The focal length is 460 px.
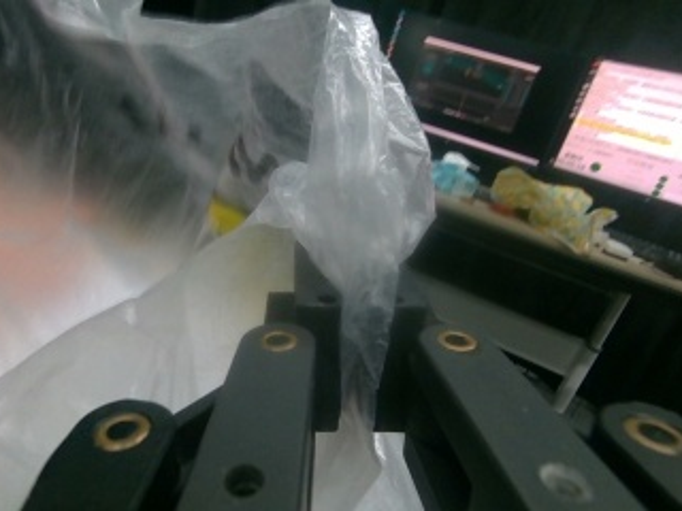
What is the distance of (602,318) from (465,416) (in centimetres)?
167.0

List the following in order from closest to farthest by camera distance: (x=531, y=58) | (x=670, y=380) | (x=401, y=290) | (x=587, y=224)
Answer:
(x=401, y=290), (x=587, y=224), (x=531, y=58), (x=670, y=380)

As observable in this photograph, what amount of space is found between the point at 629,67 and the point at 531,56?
257mm

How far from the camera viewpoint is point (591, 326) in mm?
1600

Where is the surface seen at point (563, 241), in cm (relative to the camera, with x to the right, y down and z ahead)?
(52.7, -3.3, 114.5)

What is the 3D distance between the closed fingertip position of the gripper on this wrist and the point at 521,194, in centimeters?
123.5

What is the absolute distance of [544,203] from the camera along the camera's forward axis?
1223 millimetres

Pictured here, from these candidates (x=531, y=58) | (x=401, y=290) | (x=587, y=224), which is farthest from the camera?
(x=531, y=58)

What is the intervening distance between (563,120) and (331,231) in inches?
60.91

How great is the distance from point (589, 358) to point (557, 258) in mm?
629

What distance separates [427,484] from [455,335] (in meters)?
0.023

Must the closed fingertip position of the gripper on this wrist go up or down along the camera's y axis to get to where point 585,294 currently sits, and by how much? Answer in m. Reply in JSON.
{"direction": "down", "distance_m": 0.123}

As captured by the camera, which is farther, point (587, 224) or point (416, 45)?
point (416, 45)

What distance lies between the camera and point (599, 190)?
1.423 m

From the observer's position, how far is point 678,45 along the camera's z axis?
5.100 feet

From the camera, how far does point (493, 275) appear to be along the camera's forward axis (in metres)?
1.704

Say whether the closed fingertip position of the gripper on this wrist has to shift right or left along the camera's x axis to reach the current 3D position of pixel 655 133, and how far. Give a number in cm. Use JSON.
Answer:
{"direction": "right", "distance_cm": 86.0}

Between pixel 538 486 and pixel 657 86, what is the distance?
160.0 cm

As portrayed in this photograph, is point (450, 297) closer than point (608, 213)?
No

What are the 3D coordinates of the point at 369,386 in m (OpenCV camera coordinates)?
(0.005, 0.023, 0.082)

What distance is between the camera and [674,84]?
130.7cm

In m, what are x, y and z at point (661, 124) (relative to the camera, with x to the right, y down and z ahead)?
(0.871, -0.358, 1.330)

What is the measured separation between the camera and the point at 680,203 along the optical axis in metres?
1.339

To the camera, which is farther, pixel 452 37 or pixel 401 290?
pixel 452 37

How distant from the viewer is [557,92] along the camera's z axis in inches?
56.13

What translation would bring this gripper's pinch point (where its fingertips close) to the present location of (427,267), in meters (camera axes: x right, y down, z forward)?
(0.321, 0.038, 1.671)

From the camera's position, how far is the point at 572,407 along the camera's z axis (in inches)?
65.60
